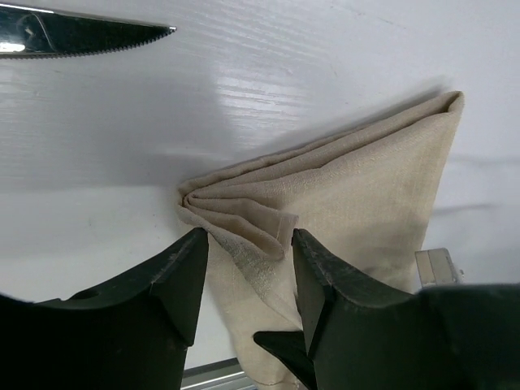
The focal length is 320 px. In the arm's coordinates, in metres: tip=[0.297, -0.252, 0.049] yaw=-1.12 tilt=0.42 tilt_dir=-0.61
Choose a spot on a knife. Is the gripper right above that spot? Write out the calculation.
Knife: at (81, 34)
Where the gripper would land: (230, 195)
Gap right in the picture ≈ -0.046 m
Gap up in the picture ≈ 0.083 m
Picture right, in the arm's axes = (cos(yaw), sin(yaw)) = (cos(-1.12), sin(-1.12)) = (0.436, -0.900)
Picture up, in the arm's axes = (-sin(yaw), cos(yaw)) = (0.900, 0.436)
Move = gap right * picture right + gap up * picture up = -0.046 * (0.436, -0.900) + 0.083 * (0.900, 0.436) = (0.055, 0.078) m
New position = tip + move = (0.297, -0.252) + (0.055, 0.078) = (0.352, -0.174) m
Distance to move = sqrt(0.055^2 + 0.078^2) = 0.095 m
Lined up (within 0.02 m)? 0.095 >= 0.02, so no
